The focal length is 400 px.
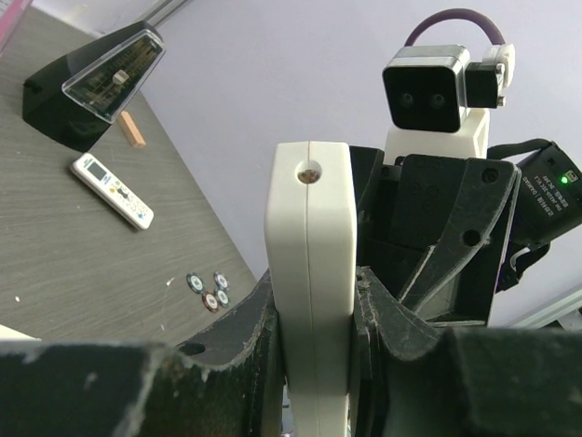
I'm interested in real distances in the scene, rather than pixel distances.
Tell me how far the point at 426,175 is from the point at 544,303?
2.487 feet

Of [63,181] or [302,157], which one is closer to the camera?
[302,157]

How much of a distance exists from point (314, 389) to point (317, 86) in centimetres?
83.9

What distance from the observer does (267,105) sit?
35.89 inches

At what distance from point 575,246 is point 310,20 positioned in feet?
2.414

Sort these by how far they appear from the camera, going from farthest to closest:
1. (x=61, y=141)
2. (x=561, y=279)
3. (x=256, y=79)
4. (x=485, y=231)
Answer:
(x=256, y=79), (x=561, y=279), (x=61, y=141), (x=485, y=231)

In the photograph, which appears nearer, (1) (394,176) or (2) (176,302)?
(1) (394,176)

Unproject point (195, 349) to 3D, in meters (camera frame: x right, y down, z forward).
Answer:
(-0.018, 0.025, 0.079)

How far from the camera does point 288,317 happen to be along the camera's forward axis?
0.328 ft

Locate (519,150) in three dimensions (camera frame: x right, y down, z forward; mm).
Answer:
(155, -46, 258)

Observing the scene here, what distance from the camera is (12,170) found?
506 mm

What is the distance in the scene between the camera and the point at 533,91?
0.771m

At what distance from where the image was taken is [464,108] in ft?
0.683

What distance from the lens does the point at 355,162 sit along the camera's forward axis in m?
0.222

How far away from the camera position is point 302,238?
85mm

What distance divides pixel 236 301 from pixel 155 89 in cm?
54.5

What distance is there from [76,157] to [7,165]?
12.3 centimetres

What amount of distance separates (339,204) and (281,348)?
0.046 metres

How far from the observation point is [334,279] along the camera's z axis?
0.299ft

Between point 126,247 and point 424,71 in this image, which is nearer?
point 424,71

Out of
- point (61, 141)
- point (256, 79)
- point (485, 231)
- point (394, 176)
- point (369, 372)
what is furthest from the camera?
point (256, 79)

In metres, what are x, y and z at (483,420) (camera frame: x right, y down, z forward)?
(0.015, 0.016, 0.031)

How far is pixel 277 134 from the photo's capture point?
0.908 metres
